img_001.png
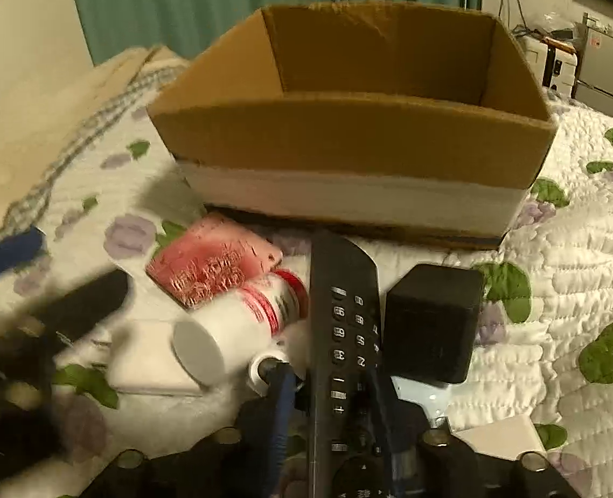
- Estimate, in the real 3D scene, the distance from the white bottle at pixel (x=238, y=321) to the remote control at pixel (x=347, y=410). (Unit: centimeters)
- about 6.4 cm
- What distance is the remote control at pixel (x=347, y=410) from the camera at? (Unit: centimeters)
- about 10.5 cm
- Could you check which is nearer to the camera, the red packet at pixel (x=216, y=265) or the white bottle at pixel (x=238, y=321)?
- the white bottle
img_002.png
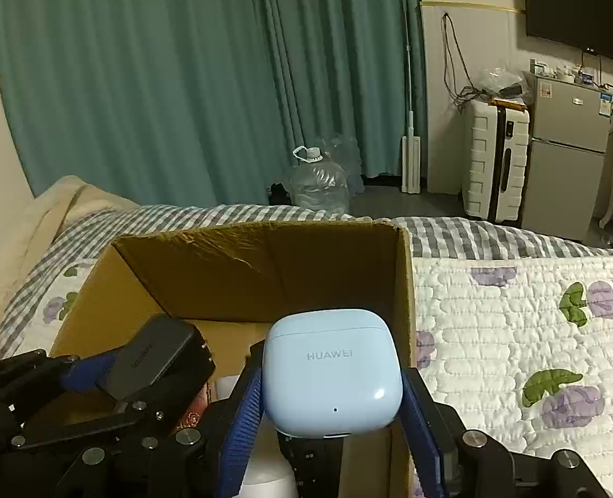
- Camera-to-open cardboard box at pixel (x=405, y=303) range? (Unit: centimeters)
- about 16.0 cm
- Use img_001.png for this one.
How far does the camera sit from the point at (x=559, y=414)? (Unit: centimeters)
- about 10.7 cm
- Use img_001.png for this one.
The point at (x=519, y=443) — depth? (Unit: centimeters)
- about 9.3 cm
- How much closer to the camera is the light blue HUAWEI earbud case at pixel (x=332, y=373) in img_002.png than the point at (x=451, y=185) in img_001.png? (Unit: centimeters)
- 5.6 cm
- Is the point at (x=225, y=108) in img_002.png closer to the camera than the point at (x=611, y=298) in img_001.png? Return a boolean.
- false
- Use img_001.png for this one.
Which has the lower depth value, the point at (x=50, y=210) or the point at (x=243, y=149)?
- the point at (x=243, y=149)
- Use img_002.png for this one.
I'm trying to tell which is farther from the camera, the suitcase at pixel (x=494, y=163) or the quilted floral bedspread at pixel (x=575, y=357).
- the suitcase
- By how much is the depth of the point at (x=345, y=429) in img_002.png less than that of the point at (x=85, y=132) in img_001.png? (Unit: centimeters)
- 32.2 cm
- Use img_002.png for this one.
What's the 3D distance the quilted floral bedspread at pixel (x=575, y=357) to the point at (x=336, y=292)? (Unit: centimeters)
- about 19.7 cm
